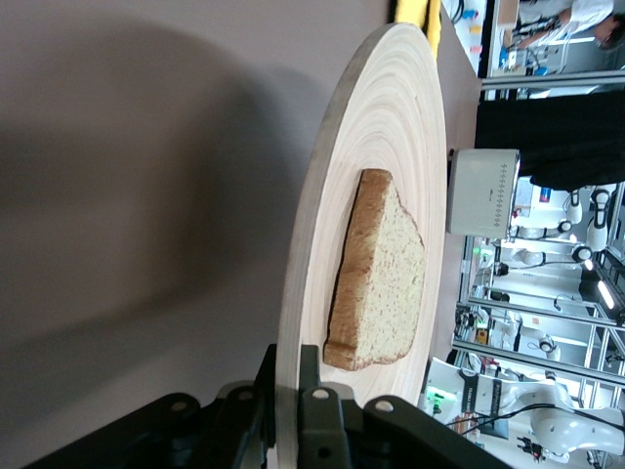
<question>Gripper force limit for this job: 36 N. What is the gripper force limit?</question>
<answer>36 N</answer>
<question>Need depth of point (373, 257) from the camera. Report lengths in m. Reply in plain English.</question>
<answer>0.209 m.</answer>
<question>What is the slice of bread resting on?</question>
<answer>The slice of bread is on a round wooden plate.</answer>
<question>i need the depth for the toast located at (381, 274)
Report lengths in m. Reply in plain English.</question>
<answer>It's about 0.222 m away.</answer>
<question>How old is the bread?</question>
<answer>I can't tell the bread's age from the photo.</answer>
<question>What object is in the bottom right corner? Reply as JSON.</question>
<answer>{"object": "white robot arm"}</answer>
